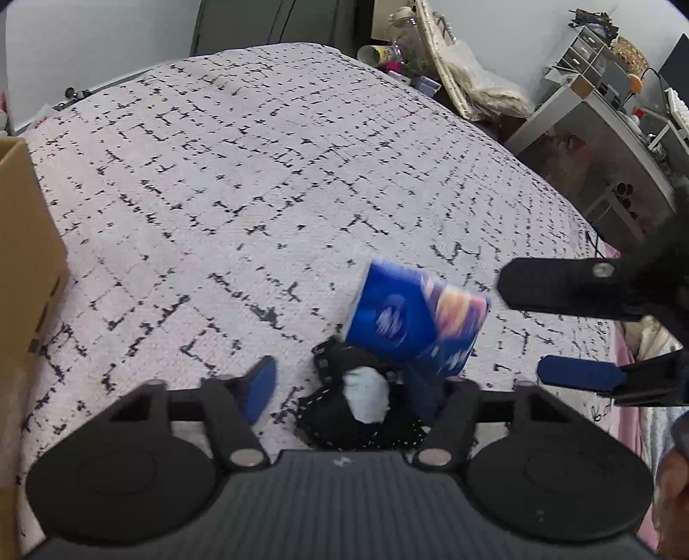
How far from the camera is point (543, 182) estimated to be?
1.460 feet

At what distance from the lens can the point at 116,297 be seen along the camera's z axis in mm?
145

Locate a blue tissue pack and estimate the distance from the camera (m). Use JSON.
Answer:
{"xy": [416, 321], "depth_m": 0.146}

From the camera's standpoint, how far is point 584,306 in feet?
0.234

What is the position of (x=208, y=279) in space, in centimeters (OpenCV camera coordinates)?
(-7.4, -0.4, 16.9)

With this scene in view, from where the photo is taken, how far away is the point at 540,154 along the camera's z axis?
0.705 m

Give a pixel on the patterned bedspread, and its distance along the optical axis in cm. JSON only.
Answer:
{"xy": [241, 181], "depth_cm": 21.6}

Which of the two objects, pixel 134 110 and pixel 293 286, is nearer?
pixel 293 286

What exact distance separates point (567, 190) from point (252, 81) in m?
0.847

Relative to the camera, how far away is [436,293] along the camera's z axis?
0.473ft

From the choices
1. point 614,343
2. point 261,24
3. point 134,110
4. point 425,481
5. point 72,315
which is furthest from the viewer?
point 261,24

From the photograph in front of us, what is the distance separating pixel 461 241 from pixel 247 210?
17.3 centimetres

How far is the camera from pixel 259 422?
5.31 inches

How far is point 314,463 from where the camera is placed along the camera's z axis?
0.195 ft

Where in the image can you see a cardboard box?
(24, 267)

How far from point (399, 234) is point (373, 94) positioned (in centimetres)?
29.8

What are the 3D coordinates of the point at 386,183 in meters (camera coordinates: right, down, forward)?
(0.039, -0.090, 0.267)

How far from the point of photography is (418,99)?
0.455 m

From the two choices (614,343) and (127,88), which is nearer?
(127,88)

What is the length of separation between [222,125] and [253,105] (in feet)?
0.168
